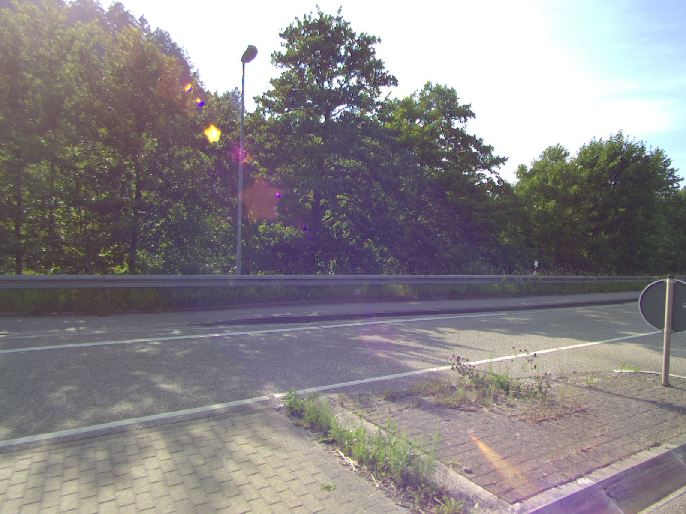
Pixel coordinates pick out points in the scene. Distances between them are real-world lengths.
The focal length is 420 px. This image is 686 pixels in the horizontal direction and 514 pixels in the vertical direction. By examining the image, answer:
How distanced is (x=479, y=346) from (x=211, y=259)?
10690mm

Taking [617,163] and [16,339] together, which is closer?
[16,339]

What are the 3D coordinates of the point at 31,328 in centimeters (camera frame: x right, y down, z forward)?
(-617, 137, 820)

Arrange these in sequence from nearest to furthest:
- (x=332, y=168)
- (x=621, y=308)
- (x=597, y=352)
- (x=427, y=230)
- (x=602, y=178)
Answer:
(x=597, y=352), (x=621, y=308), (x=332, y=168), (x=427, y=230), (x=602, y=178)

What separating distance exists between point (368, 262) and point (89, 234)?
9.39m

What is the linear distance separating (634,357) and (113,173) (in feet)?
42.3

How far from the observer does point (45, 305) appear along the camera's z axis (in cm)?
965

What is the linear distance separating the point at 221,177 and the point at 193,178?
98 cm

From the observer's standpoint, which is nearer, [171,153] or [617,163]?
[171,153]

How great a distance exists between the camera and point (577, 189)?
2699 cm

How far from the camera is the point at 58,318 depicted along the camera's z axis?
905 cm

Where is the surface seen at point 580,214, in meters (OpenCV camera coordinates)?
(17.26, -2.96, 31.16)

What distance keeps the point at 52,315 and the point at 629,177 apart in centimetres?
3590

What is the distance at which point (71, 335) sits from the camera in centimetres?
754

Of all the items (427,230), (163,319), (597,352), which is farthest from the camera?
(427,230)

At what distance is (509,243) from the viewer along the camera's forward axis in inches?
880

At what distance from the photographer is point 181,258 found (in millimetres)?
14266

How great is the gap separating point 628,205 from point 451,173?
50.5 ft

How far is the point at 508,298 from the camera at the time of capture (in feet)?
49.2

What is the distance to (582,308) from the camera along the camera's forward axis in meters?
13.9

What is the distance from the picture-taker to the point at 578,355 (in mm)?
6733

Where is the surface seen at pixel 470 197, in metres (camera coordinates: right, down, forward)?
(6.68, -2.99, 22.39)
